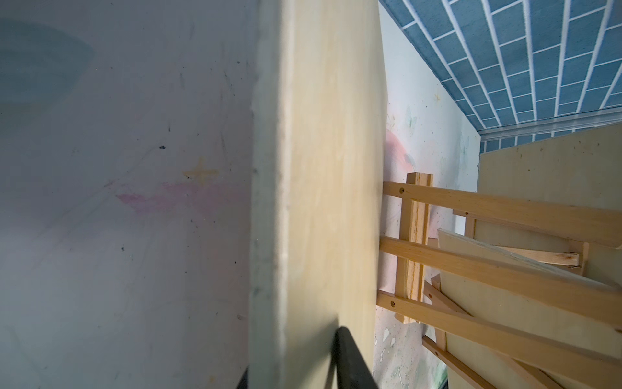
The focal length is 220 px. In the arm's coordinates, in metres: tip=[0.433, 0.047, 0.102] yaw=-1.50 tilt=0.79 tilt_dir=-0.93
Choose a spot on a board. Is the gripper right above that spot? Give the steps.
Board: at (320, 88)
Spot straight below the gripper: (224, 272)
Error right in the picture: about -0.014 m, ignoring height (the point only appears right of the landing spot because of the viewpoint)
Error up in the picture: about 0.084 m
Picture right, in the arm's axes = (cos(yaw), sin(yaw)) = (cos(-1.50), sin(-1.50)) = (0.071, -0.997)
Picture up, in the arm's axes = (-sin(yaw), cos(yaw)) = (0.997, 0.071)
Move = error right * picture right + error up * picture up = -0.014 * (0.071, -0.997) + 0.084 * (0.997, 0.071) = (0.083, 0.020) m
New position = tip + move = (0.433, 0.047) + (0.083, 0.020) = (0.516, 0.067) m
Length of the move = sqrt(0.083^2 + 0.020^2) = 0.085 m
Lined up (within 0.02 m)? 0.085 >= 0.02, so no
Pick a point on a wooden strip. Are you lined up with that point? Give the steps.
Wooden strip: at (541, 353)
Spot straight below the gripper: (224, 272)
Error right in the picture: about 0.212 m
Error up in the picture: about -0.073 m
Picture right, in the arm's axes = (cos(yaw), sin(yaw)) = (cos(-1.50), sin(-1.50)) = (0.071, -0.997)
Picture up, in the arm's axes = (-sin(yaw), cos(yaw)) = (0.997, 0.071)
Move = error right * picture right + error up * picture up = 0.212 * (0.071, -0.997) + (-0.073) * (0.997, 0.071) = (-0.058, -0.217) m
New position = tip + move = (0.433, 0.047) + (-0.058, -0.217) = (0.375, -0.170) m
Length of the move = sqrt((-0.058)^2 + (-0.217)^2) = 0.225 m
Lined up (within 0.02 m)? 0.225 >= 0.02, so no
